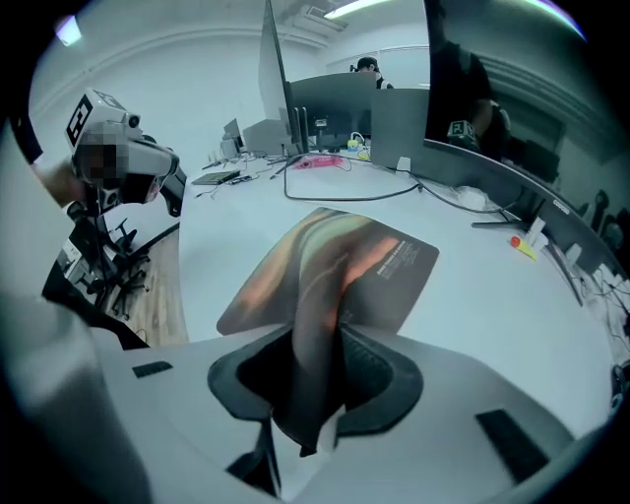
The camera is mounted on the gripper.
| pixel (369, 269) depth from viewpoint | 14 centimetres. |
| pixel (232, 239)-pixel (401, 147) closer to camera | Pixel (232, 239). |
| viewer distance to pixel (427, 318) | 11 centimetres. |
